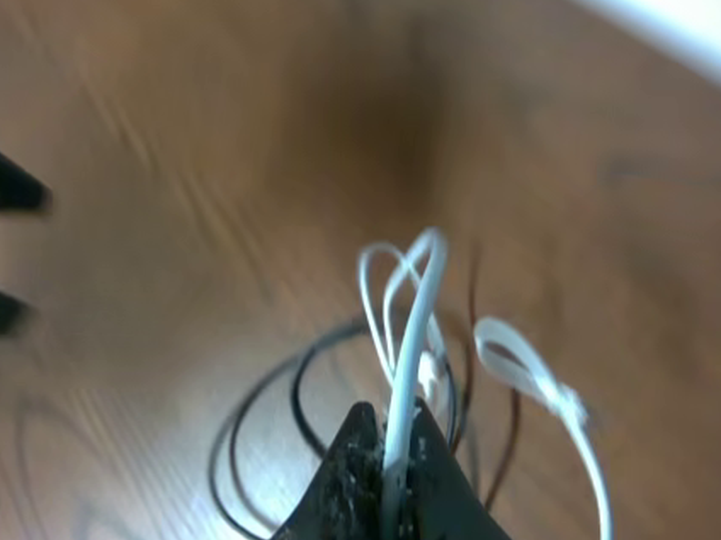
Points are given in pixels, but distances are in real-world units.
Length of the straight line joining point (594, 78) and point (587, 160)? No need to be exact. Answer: 3 inches
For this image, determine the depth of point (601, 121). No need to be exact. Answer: 16 inches
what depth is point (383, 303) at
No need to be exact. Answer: 16 inches
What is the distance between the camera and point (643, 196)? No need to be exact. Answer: 15 inches
